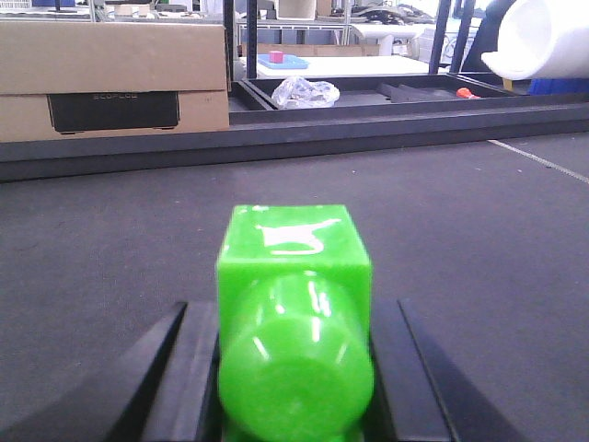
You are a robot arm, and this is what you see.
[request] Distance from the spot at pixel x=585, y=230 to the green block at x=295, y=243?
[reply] about 87.2 cm
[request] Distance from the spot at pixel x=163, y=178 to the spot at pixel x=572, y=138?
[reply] about 111.4 cm
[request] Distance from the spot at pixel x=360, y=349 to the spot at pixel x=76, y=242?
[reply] about 69.0 cm
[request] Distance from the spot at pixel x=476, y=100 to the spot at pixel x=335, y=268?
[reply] about 151.1 cm
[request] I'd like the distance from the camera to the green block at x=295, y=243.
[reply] about 10.3 cm
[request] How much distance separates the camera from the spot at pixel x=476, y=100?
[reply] about 144.2 cm
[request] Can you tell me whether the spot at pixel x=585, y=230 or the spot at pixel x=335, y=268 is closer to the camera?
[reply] the spot at pixel x=335, y=268
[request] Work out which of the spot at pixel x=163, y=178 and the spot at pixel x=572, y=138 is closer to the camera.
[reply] the spot at pixel x=163, y=178
